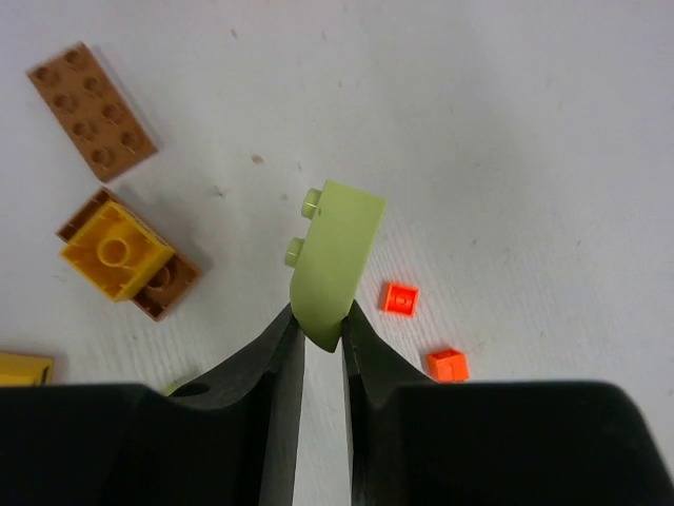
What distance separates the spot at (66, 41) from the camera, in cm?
It's roughly 21.2 centimeters from the lens.
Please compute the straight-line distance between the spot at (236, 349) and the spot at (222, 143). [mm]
Looks like 107 millimeters.
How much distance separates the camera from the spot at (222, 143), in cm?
About 21.8 centimeters.
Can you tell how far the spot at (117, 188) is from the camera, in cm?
Roughly 21.1 centimeters from the viewpoint.
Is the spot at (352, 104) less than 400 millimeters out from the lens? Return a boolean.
true
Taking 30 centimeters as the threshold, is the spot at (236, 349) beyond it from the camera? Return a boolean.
false
